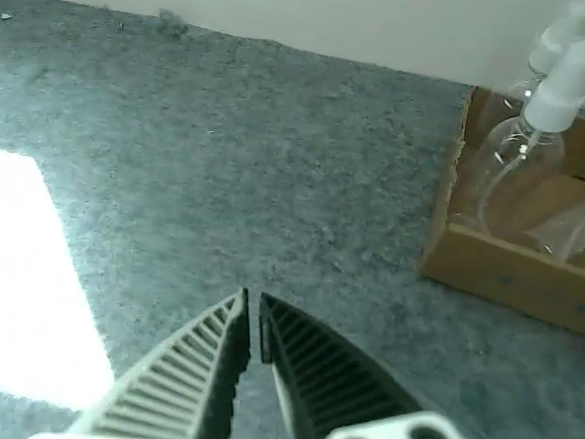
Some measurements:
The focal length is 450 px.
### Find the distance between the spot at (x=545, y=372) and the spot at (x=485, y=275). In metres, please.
Close to 0.07 metres.

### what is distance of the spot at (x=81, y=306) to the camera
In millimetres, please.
Around 278 millimetres.

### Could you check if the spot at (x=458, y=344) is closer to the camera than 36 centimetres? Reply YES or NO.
YES.

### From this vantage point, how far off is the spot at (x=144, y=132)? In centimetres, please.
About 37 centimetres.

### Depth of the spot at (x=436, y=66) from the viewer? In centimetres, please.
47 centimetres from the camera.

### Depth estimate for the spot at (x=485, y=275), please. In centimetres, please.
The camera is 28 centimetres from the spot at (x=485, y=275).

